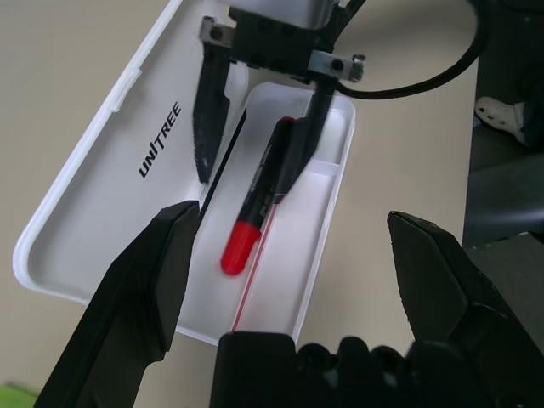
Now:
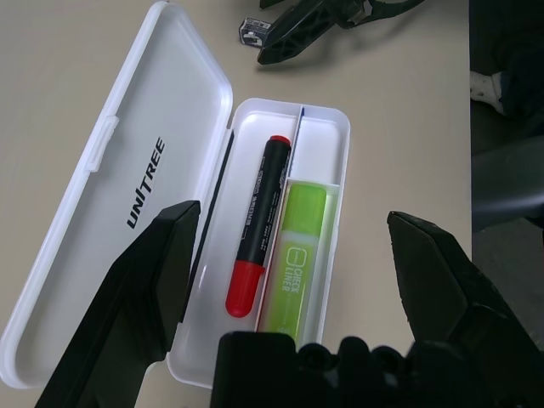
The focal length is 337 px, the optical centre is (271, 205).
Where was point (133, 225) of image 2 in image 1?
[144, 175]
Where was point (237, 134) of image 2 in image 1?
[250, 113]
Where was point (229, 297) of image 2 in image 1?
[224, 255]
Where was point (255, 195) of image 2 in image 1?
[261, 165]
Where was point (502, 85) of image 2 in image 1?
[524, 115]
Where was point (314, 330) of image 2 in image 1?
[301, 296]
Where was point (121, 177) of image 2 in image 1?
[138, 127]
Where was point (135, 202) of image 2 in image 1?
[148, 154]
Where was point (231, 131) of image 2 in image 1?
[244, 109]
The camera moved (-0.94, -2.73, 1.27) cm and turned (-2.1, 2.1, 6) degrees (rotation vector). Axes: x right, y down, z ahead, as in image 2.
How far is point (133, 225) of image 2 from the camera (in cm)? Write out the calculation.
In image 1: (144, 175)
Lens distortion: small
Corrected for the turn = (144, 175) rotated by (2.1, -2.1, -6) degrees = (126, 176)
Parallax in y = 176 - 225 = -49 px
Pixels from centre = 176 - 205 = -29 px
Depth = (focal length * move down - pixels from centre * move ahead) / parallax = (337 * (-2.73) - (-29) * 1.27) / (-49) = (-920.01 - (-36.83)) / (-49) = -883.18 / (-49) = 18.0 cm
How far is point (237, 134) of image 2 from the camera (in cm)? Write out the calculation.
In image 1: (250, 113)
Lens distortion: small
Corrected for the turn = (250, 113) rotated by (2.1, -2.1, -6) degrees = (227, 103)
Parallax in y = 103 - 134 = -31 px
Pixels from centre = 103 - 205 = -102 px
Depth = (focal length * move down - pixels from centre * move ahead) / parallax = (337 * (-2.73) - (-102) * 1.27) / (-31) = (-920.01 - (-129.54)) / (-31) = -790.47 / (-31) = 25.5 cm
